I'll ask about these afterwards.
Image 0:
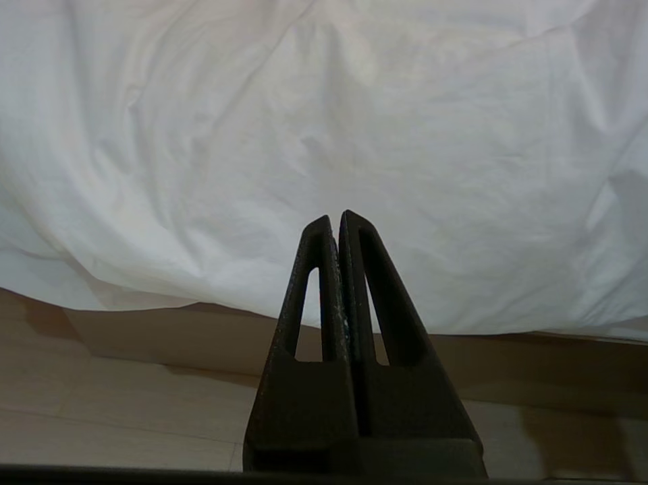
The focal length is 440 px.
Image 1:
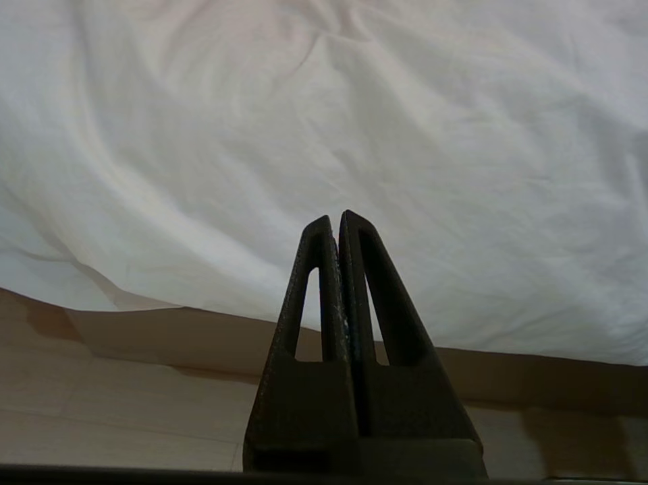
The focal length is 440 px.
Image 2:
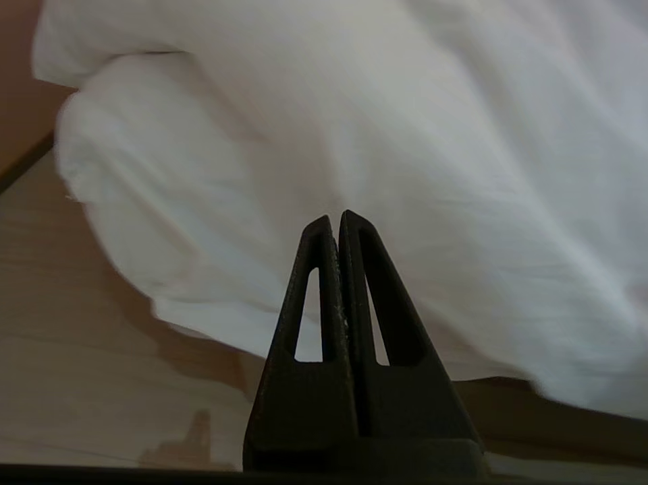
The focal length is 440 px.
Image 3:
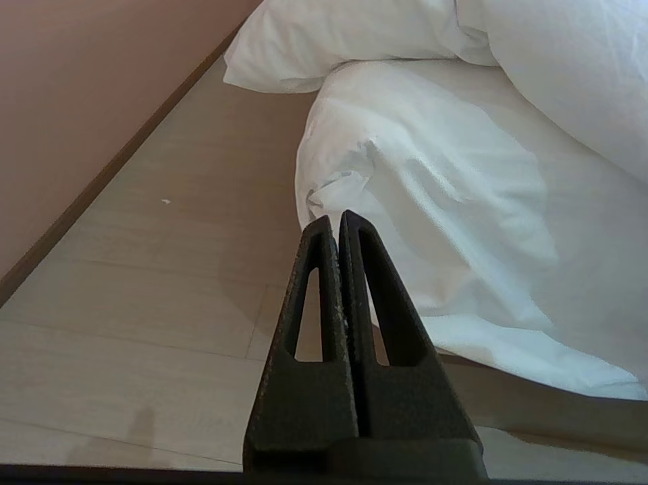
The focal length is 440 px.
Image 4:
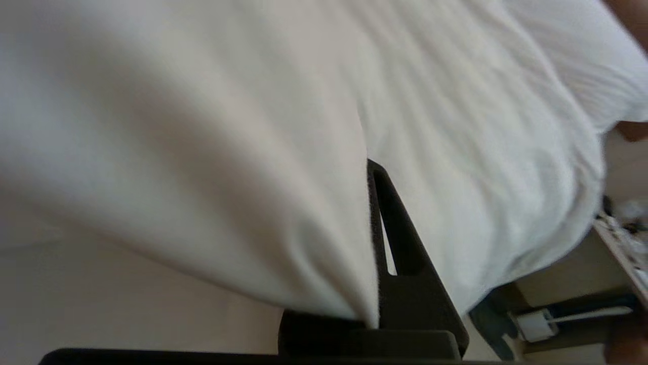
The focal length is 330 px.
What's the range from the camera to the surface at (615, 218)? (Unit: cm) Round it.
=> 142 centimeters
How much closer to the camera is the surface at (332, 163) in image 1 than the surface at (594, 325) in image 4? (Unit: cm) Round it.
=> 110 centimeters
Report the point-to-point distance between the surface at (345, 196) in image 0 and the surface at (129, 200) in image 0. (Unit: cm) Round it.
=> 18 centimeters
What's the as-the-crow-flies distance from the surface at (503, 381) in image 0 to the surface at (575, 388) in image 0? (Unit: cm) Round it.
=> 11 centimeters
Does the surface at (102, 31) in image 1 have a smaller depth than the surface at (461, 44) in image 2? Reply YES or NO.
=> NO
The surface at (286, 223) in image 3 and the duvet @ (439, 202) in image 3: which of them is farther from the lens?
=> the surface at (286, 223) in image 3
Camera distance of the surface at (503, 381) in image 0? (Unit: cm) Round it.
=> 72 centimeters
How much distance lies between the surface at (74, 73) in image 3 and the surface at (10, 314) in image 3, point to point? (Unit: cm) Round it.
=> 69 centimeters
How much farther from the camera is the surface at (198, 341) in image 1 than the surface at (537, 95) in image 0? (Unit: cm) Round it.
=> 36 centimeters
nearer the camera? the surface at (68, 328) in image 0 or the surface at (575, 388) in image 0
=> the surface at (575, 388) in image 0
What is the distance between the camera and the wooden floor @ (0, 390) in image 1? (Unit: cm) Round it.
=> 78 centimeters
